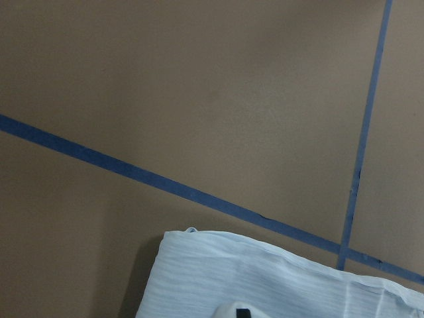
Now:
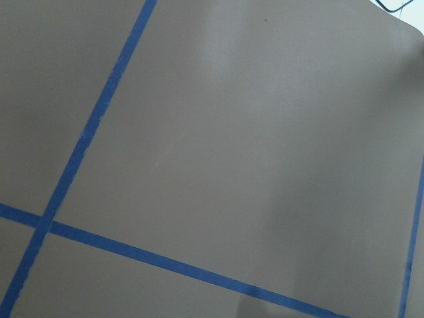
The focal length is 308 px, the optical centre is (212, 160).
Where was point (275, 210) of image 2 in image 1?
[187, 86]
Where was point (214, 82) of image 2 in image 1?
out of view
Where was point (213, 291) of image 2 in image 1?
[95, 173]
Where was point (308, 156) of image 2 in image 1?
[232, 30]
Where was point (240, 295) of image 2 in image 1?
[135, 183]
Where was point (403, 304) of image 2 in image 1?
[351, 215]
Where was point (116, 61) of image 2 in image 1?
out of view
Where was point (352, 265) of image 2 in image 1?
[286, 163]
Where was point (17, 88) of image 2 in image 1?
out of view
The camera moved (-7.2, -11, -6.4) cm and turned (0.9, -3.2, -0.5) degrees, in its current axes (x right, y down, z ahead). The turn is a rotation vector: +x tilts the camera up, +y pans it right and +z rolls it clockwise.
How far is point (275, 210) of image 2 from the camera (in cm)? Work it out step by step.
Match in image 1: (187, 86)
Lens distortion: small
With the camera's turn undone = (187, 86) rotated by (-0.9, 3.2, 0.5) degrees = (205, 91)
Shift in y = 91 - 210 = -119 px
Pixels from centre = 91 - 160 = -69 px
Depth = (focal length × move down - pixels from centre × move ahead) / shift = (308 × (-11) - (-69) × (-6.4)) / (-119) = (-3388 - 441.6) / (-119) = -3829.6 / (-119) = 32.2 cm
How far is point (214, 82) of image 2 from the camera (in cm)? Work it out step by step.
Match in image 1: out of view, so can't triangulate
Estimated depth ≈ 31.8 cm
